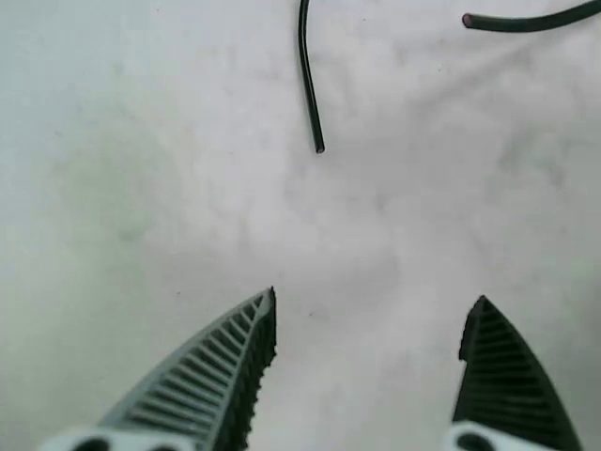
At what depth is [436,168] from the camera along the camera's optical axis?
15.6 centimetres

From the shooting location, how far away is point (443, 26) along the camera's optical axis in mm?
161

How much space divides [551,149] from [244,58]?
0.404ft

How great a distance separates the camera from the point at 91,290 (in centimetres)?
18.6

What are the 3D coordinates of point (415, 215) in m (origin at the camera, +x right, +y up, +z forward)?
(0.042, 0.004, 0.156)

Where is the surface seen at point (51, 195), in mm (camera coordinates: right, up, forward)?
(-115, 14, 196)

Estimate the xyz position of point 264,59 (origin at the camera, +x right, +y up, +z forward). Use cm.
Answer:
(-1.5, 6.9, 17.7)

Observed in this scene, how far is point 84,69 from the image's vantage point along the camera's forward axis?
19.8 cm

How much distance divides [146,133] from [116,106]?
21 mm

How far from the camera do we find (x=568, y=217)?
0.144 meters

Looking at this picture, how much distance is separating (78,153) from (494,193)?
17.7 centimetres

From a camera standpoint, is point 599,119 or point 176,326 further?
point 176,326

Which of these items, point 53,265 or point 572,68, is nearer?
point 572,68

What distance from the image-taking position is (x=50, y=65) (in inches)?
7.99

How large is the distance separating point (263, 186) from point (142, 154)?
0.191 ft

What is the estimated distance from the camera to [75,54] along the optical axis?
200 mm

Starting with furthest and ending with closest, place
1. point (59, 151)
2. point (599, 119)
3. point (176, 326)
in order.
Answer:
point (59, 151)
point (176, 326)
point (599, 119)

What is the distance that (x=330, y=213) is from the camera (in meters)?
0.164

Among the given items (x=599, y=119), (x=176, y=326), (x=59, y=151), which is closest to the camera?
(x=599, y=119)

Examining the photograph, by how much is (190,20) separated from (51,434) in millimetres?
191

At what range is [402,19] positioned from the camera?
0.165 metres

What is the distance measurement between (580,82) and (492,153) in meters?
0.038

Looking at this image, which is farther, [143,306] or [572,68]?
[143,306]
